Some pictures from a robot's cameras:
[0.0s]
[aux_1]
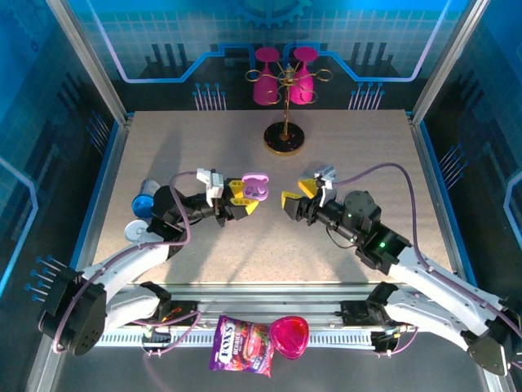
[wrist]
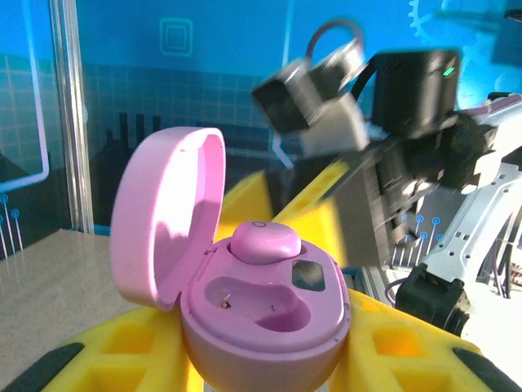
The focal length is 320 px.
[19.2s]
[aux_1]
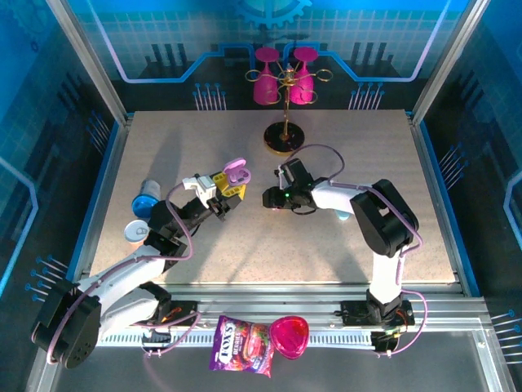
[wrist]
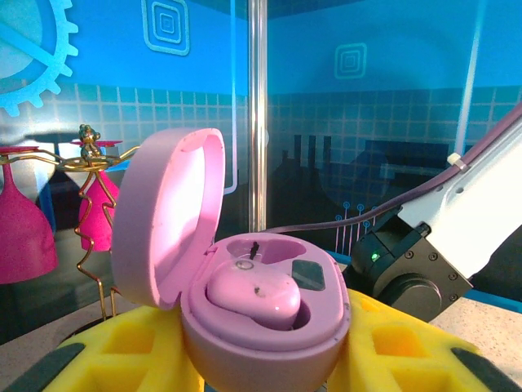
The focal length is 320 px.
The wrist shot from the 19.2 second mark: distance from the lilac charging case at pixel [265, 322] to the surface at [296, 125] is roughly 82.4 cm
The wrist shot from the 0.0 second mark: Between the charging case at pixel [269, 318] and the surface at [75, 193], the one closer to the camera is the charging case at pixel [269, 318].
